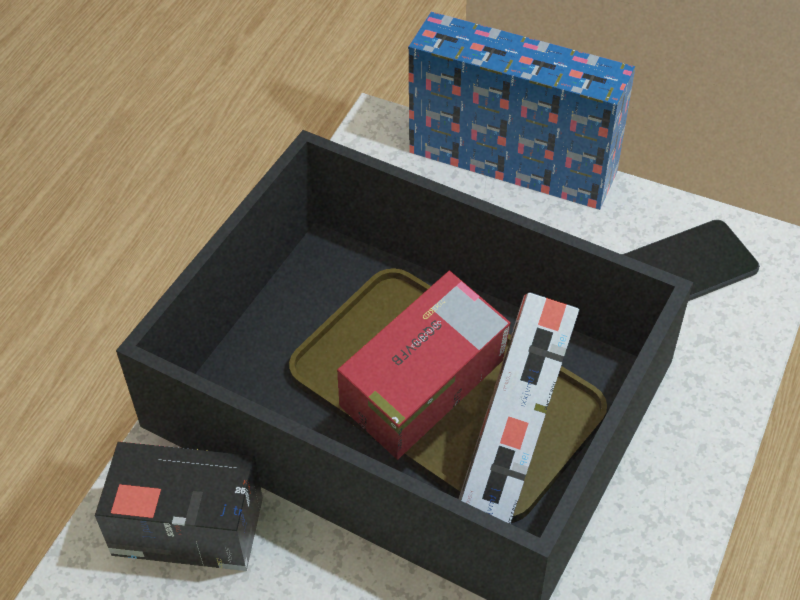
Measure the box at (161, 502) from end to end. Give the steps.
Real size: about 13.3 cm
Endpoints: (100, 496), (258, 514)
Size in pixels = sqrt((258 - 100)^2 + (514 - 496)^2) = 159 px
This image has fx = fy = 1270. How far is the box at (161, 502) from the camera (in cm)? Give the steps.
Depth = focal length * real size / size in pixels = 1270 * 13.3 / 159 = 106.2 cm
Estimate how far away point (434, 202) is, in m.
1.190
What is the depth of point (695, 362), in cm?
120.1
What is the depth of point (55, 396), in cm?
205.1
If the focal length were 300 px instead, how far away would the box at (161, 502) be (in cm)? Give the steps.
Depth = focal length * real size / size in pixels = 300 * 13.3 / 159 = 25.1 cm
